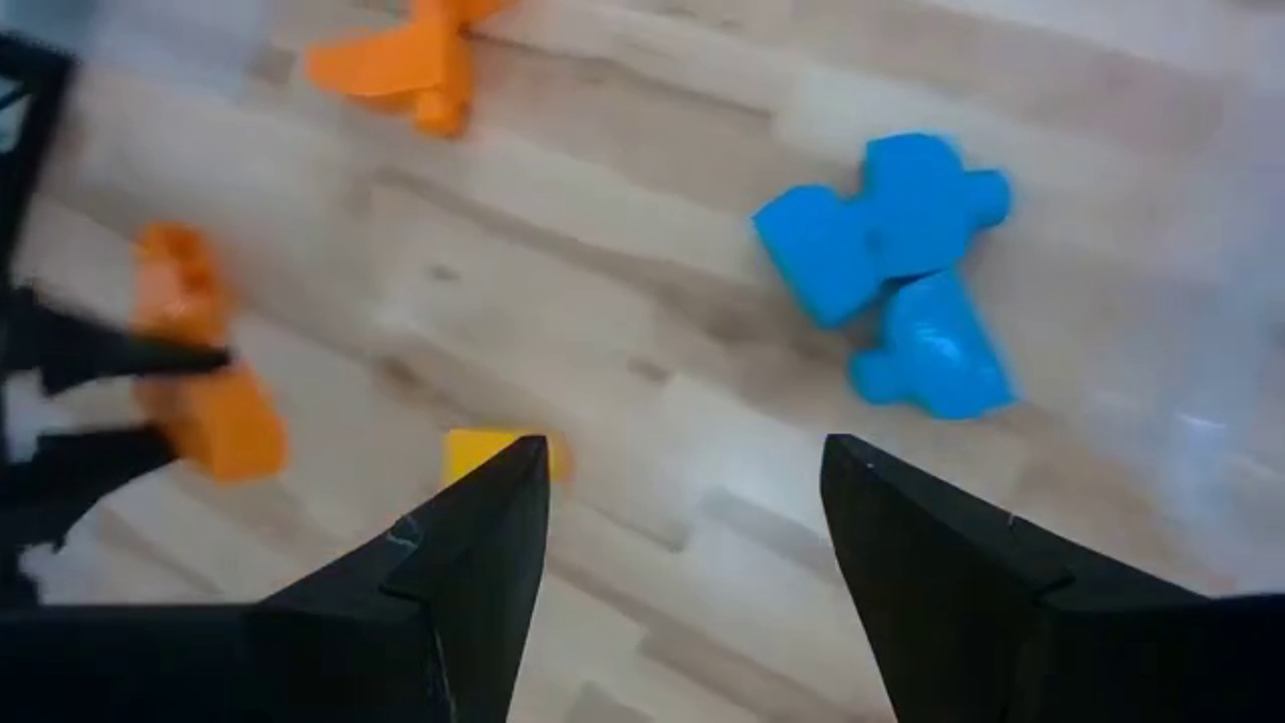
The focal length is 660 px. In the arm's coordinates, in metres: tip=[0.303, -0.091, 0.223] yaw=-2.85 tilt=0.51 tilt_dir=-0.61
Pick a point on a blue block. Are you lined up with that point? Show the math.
Blue block: pixel (934, 368)
Going straight down, the gripper lands at: (815, 409)
Error right in the image ~ 0.054 m
Error up in the image ~ 0.019 m
Image right, in the arm's axes = (cos(yaw), sin(yaw)) = (cos(-2.85), sin(-2.85)) = (-0.958, -0.287)
Image up, in the arm's axes = (-sin(yaw), cos(yaw)) = (0.287, -0.958)
Move = error right * image right + error up * image up = 0.054 * (-0.958, -0.287) + 0.019 * (0.287, -0.958) = (-0.046, -0.034) m
Target = tip + move = (0.303, -0.091) + (-0.046, -0.034) = (0.257, -0.125) m
Length of the move = sqrt((-0.046)**2 + (-0.034)**2) = 0.057 m
Lined up (within 0.02 m)? 0.057 >= 0.02, so no
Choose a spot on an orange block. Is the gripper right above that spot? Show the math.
Orange block: pixel (211, 410)
Going straight down, the gripper lands at: (815, 409)
Error right in the image ~ -0.256 m
Error up in the image ~ 0.000 m
Image right, in the arm's axes = (cos(yaw), sin(yaw)) = (cos(-2.85), sin(-2.85)) = (-0.958, -0.287)
Image up, in the arm's axes = (-sin(yaw), cos(yaw)) = (0.287, -0.958)
Move = error right * image right + error up * image up = -0.256 * (-0.958, -0.287) + 0.000 * (0.287, -0.958) = (0.245, 0.073) m
Target = tip + move = (0.303, -0.091) + (0.245, 0.073) = (0.548, -0.018) m
Length of the move = sqrt(0.245**2 + 0.073**2) = 0.256 m
Lined up (within 0.02 m)? 0.256 >= 0.02, so no
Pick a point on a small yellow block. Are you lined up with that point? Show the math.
Small yellow block: pixel (462, 450)
Going straight down, the gripper lands at: (815, 409)
Error right in the image ~ -0.181 m
Error up in the image ~ -0.024 m
Image right, in the arm's axes = (cos(yaw), sin(yaw)) = (cos(-2.85), sin(-2.85)) = (-0.958, -0.287)
Image up, in the arm's axes = (-sin(yaw), cos(yaw)) = (0.287, -0.958)
Move = error right * image right + error up * image up = -0.181 * (-0.958, -0.287) + (-0.024) * (0.287, -0.958) = (0.167, 0.075) m
Target = tip + move = (0.303, -0.091) + (0.167, 0.075) = (0.470, -0.016) m
Length of the move = sqrt(0.167**2 + 0.075**2) = 0.183 m
Lined up (within 0.02 m)? 0.183 >= 0.02, so no
